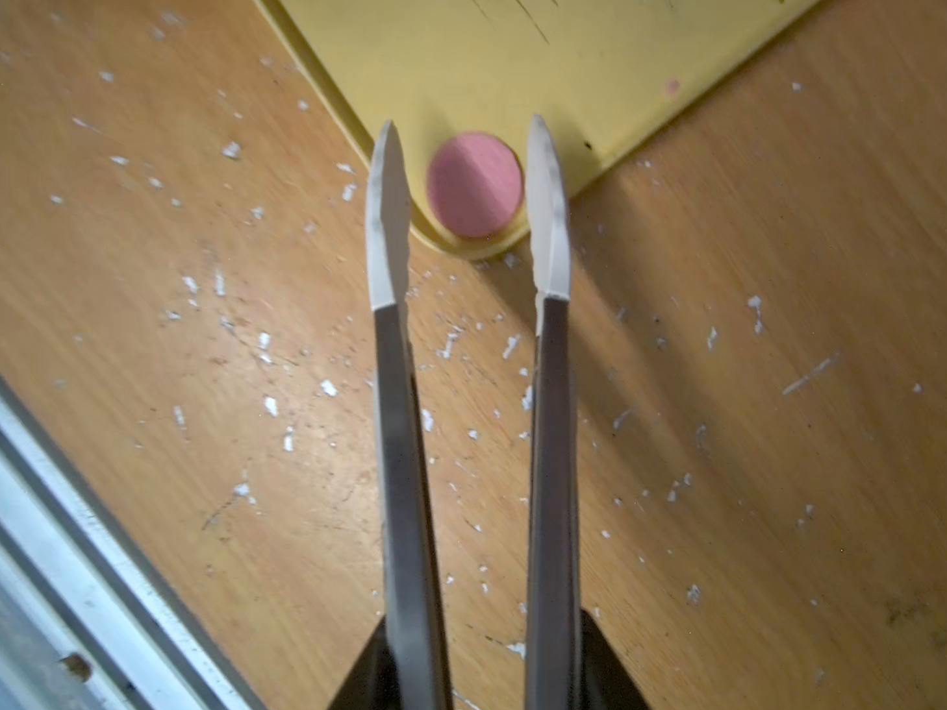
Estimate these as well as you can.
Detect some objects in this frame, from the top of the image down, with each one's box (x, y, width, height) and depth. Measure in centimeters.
yellow plastic tray: [257, 0, 559, 259], 19.5 cm
pink round disc: [427, 132, 96, 107], 19.8 cm

